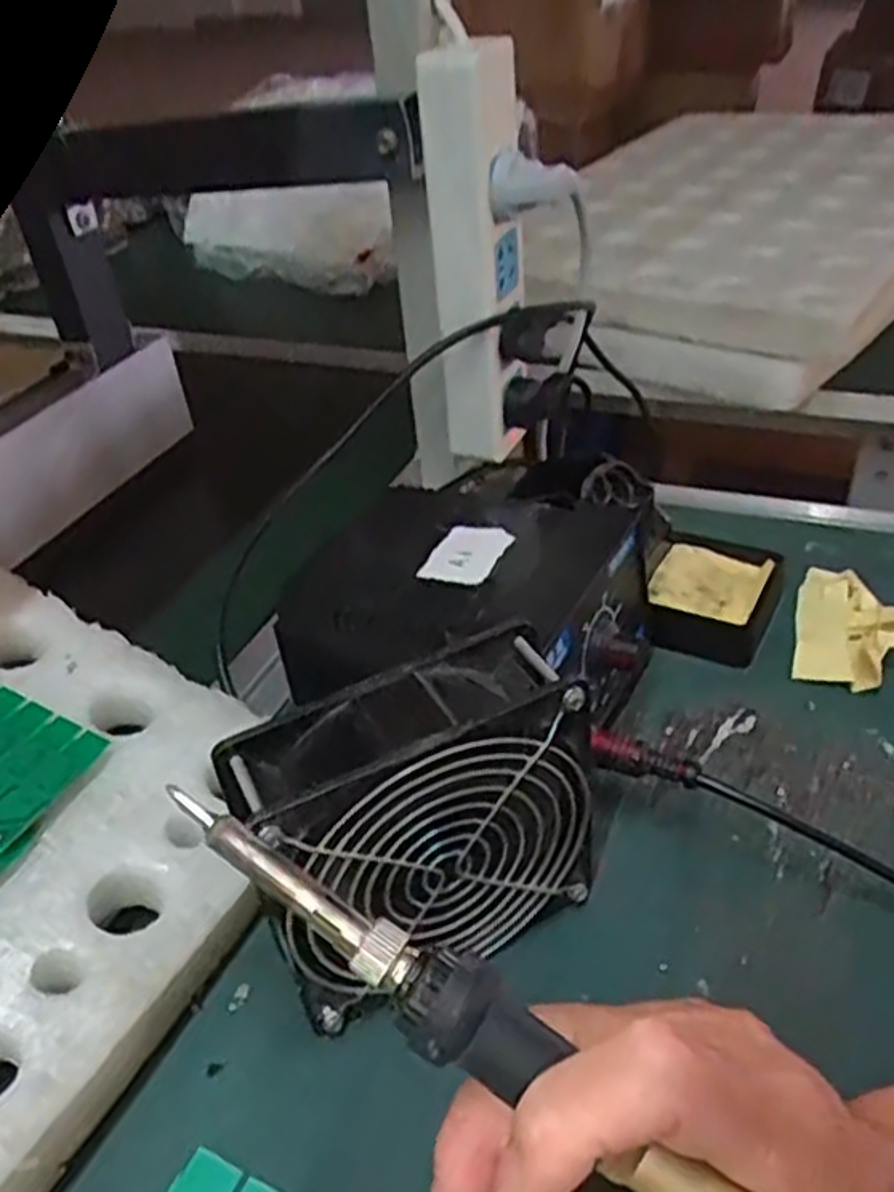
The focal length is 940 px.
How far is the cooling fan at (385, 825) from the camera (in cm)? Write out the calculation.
Endpoints: (240, 820), (586, 683)
Actual span ≈ 13.2 cm
Span in pixels = √((586 - 240)² + (820 - 683)²) = 372 px
Depth = focal length × actual span / span in pixels = 940 × 13.2 / 372 = 33.4 cm
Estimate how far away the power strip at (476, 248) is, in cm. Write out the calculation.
Endpoints: (463, 39), (492, 462)
Actual span ≈ 24.0 cm
Span in pixels = √((492 - 463)² + (462 - 39)²) = 424 px
Depth = focal length × actual span / span in pixels = 940 × 24.0 / 424 = 53.2 cm
